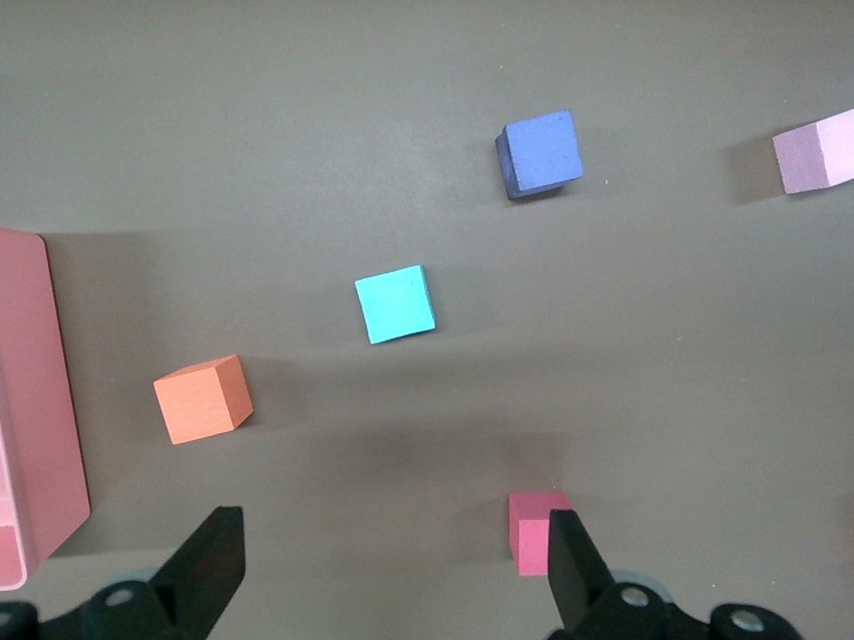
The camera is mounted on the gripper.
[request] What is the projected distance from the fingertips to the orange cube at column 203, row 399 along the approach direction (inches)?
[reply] 12.0 inches
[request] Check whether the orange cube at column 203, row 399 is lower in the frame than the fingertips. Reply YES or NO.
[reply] NO
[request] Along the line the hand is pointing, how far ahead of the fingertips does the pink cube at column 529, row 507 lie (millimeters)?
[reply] 351 millimeters
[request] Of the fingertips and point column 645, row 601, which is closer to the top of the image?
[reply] the fingertips
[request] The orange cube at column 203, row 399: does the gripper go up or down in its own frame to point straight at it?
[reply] down
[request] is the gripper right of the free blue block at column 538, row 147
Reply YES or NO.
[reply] NO
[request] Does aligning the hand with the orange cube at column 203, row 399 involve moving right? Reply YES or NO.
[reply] NO
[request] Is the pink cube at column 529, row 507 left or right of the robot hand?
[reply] right
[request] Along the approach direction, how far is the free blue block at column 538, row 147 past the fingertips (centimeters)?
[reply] 30.6 centimeters
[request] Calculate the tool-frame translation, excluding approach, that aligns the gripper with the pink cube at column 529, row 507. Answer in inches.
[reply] right 4.3 inches / down 6.1 inches
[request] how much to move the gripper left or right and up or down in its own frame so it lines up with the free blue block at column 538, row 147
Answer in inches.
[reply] right 4.1 inches / up 7.6 inches
